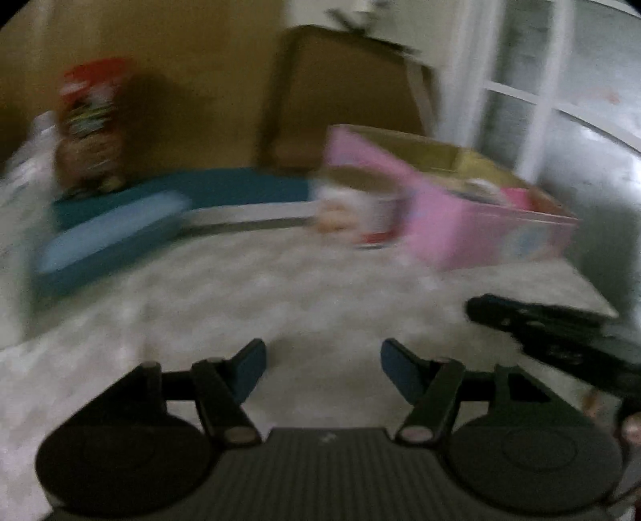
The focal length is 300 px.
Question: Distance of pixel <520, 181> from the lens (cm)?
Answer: 42.2 cm

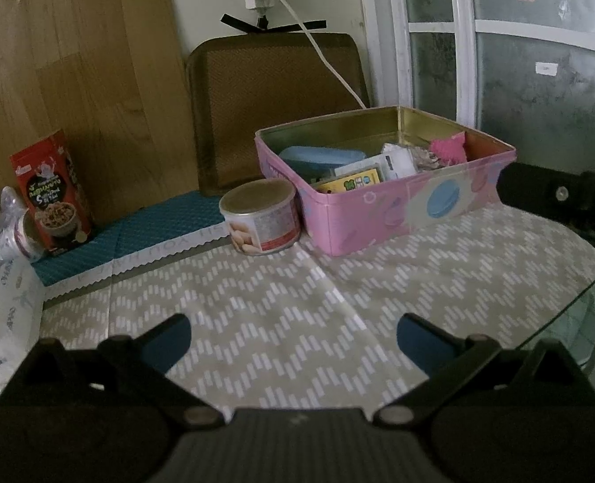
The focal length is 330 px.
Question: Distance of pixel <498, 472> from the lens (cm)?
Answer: 3.7 cm

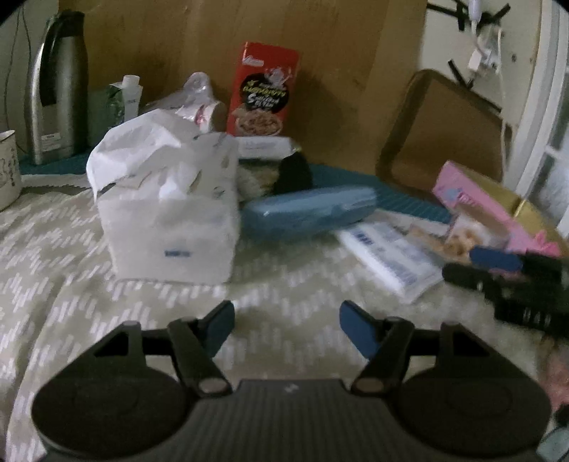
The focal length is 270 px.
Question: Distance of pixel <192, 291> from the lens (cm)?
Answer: 16.2 cm

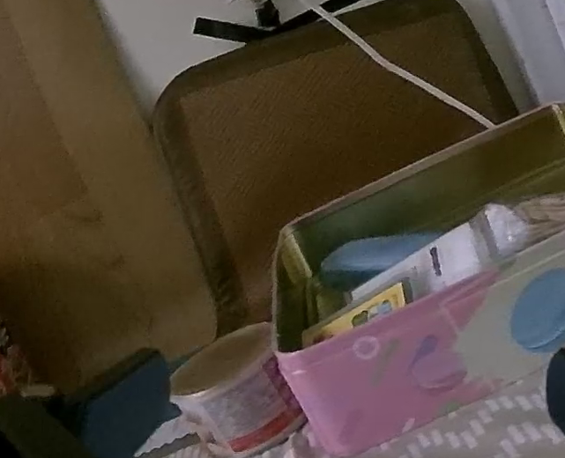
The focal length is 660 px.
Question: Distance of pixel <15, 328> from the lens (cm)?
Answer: 65.9 cm

